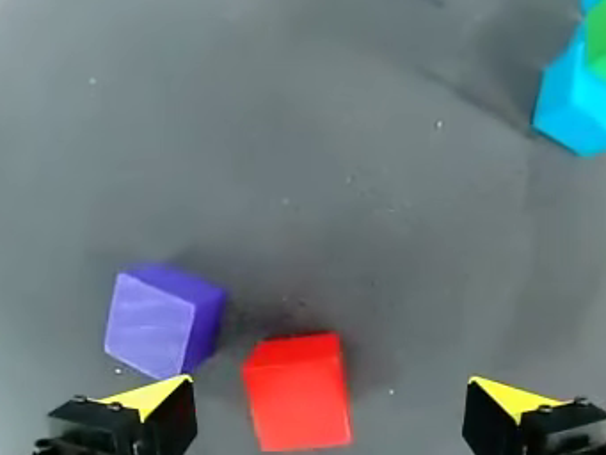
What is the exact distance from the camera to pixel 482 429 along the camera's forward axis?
8.3cm

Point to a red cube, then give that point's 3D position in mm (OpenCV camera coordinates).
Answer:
(297,390), at (-2, 49, 105)

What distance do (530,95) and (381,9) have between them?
0.237ft

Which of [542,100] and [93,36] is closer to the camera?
[542,100]

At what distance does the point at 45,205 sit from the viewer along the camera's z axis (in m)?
0.15

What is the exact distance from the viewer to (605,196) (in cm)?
12.5

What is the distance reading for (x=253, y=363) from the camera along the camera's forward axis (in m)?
0.11

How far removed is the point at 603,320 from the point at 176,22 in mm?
233

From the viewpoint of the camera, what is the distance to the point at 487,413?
0.08 meters

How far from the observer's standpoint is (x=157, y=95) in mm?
142

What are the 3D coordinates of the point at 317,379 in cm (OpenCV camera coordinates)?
(0.4, 4.5, 10.5)

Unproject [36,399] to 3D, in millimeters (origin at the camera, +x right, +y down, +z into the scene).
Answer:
(-144, 88, 146)

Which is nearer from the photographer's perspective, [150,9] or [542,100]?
[542,100]

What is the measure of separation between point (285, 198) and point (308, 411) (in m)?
0.07

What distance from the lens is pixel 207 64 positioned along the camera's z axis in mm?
140

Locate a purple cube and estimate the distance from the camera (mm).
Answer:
(164, 319), 109 mm

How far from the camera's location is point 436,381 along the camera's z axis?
131 mm

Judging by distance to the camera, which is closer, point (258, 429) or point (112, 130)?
point (258, 429)

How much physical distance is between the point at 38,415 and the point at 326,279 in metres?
0.17
